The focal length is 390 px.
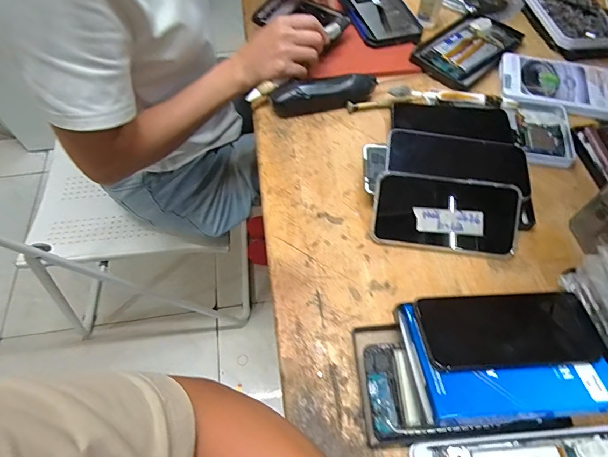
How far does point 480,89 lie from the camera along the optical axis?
1.777 ft

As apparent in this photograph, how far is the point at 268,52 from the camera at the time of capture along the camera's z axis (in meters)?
0.51

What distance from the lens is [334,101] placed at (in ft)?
1.73

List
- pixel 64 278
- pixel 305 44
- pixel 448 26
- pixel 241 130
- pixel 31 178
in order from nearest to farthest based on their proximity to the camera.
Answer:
pixel 305 44 < pixel 448 26 < pixel 241 130 < pixel 64 278 < pixel 31 178

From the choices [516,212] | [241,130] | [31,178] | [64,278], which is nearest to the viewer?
[516,212]

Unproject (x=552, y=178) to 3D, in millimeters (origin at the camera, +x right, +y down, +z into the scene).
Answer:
(300, -60, 476)

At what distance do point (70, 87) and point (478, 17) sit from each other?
583mm

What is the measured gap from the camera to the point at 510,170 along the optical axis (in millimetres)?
432

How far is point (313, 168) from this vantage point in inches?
19.14

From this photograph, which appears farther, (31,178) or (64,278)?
(31,178)

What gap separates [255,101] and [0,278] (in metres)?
1.05

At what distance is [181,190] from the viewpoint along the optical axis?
2.191 ft

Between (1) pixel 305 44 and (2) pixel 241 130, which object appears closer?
(1) pixel 305 44

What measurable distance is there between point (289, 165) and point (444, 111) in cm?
21.4

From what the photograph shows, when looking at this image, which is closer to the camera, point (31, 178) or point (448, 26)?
point (448, 26)

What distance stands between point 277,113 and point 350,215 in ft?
0.59

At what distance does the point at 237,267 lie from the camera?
1.14m

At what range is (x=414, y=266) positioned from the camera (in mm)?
417

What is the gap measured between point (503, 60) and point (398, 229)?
1.083 feet

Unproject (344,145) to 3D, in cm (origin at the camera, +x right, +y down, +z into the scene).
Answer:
(5.2, -10.8, 51.0)

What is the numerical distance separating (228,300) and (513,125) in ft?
2.79

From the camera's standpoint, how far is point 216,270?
1.14 m

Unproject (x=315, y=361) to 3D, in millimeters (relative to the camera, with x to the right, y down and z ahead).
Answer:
(11, 124, 367)
